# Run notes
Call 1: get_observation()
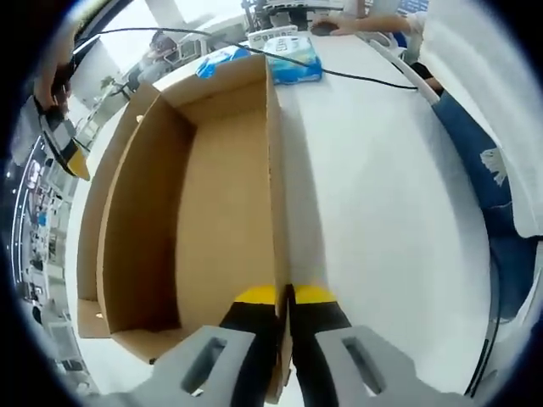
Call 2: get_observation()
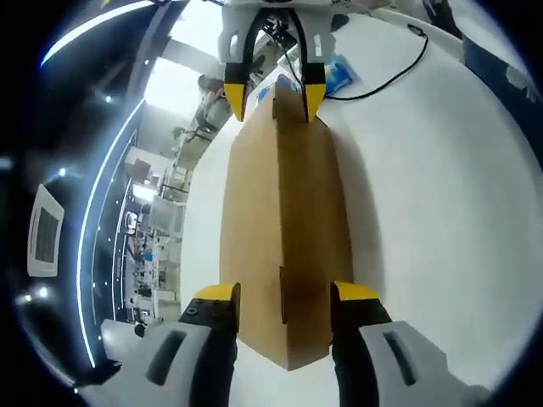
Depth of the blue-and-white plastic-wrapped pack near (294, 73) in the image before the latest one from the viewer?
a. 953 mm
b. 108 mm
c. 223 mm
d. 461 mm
c
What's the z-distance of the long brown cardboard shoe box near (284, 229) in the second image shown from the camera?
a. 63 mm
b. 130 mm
b
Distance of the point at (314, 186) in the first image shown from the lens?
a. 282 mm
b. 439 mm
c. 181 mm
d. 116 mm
c
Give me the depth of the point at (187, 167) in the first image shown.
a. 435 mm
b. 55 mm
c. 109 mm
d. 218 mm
d
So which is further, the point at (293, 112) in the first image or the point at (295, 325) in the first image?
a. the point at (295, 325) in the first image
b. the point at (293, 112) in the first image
b
